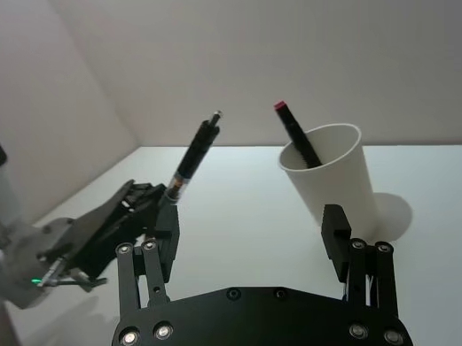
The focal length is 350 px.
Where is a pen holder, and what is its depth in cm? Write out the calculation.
Pixel: (340, 181)
Edges: (298, 191), (368, 177)
Apparent size = √((368 − 298)² + (191 − 177)²) = 71 px
True size ≈ 7.0 cm
Distance = focal length × true size / apparent size = 350 × 7.0 / 71 = 34.5 cm
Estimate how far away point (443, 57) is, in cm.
39.5
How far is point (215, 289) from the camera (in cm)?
40.6
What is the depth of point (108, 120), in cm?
104.2
